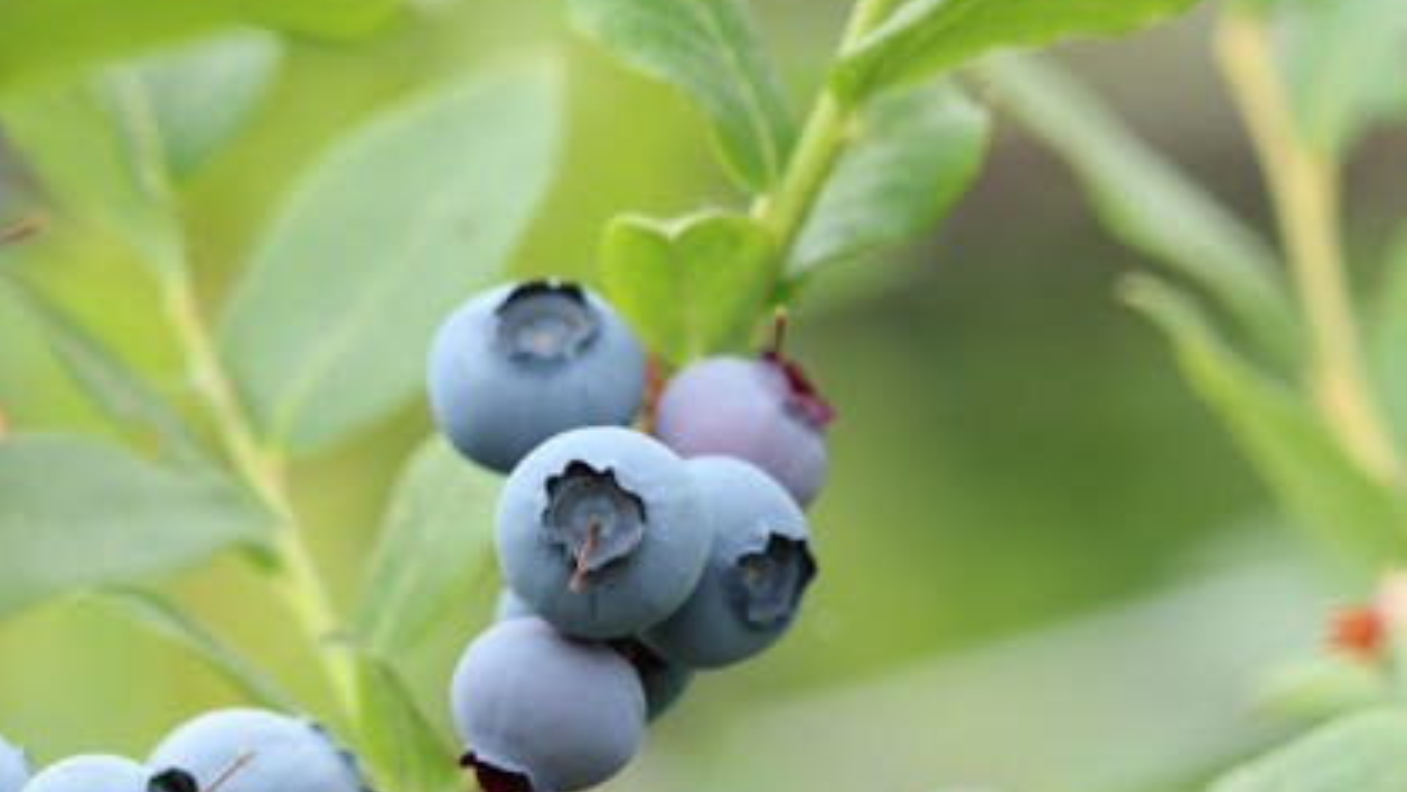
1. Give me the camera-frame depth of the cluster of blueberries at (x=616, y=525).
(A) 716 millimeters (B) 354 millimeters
(B)
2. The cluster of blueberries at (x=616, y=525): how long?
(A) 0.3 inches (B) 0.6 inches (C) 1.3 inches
(C)
